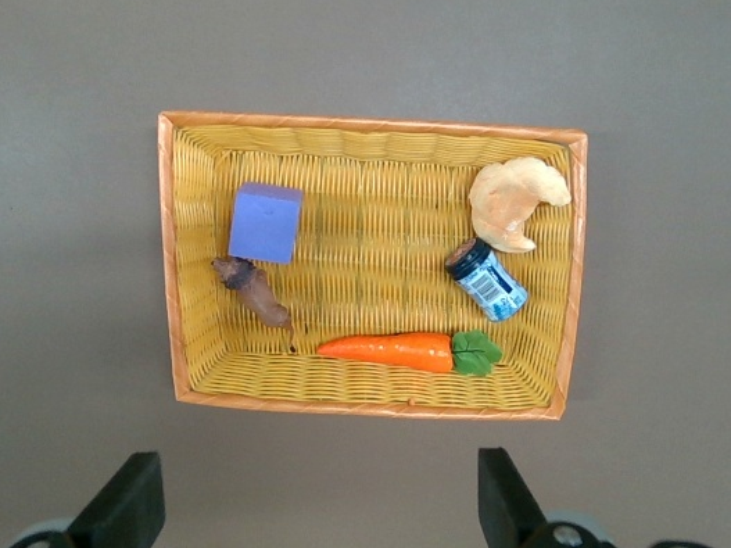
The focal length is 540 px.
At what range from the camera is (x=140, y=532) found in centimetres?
13.3

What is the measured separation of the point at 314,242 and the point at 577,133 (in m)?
0.274

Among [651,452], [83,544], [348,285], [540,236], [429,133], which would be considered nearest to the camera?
[83,544]

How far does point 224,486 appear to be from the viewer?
24.32 inches

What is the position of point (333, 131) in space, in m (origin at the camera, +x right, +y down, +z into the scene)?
(-0.029, -0.131, 0.488)

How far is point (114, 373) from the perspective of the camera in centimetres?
59.4

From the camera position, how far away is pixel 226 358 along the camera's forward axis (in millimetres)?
578

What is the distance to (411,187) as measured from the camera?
1.812 feet

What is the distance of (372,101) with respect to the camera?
54.2cm

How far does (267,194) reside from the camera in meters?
0.503

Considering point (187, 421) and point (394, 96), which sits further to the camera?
point (187, 421)

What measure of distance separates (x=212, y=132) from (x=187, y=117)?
0.028m

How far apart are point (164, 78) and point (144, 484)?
497 mm

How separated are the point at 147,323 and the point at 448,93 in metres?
0.403

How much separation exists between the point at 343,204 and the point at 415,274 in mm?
106

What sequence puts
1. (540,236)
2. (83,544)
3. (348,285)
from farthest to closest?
1. (348,285)
2. (540,236)
3. (83,544)

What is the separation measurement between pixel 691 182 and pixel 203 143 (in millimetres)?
500

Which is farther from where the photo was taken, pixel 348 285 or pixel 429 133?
pixel 348 285

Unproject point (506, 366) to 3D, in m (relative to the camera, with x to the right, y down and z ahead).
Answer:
(0.153, 0.100, 0.585)

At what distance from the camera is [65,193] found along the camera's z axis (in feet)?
1.834

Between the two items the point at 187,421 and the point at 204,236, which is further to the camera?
the point at 187,421

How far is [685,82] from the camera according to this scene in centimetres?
53.8

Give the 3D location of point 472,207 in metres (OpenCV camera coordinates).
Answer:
(0.106, -0.066, 0.535)
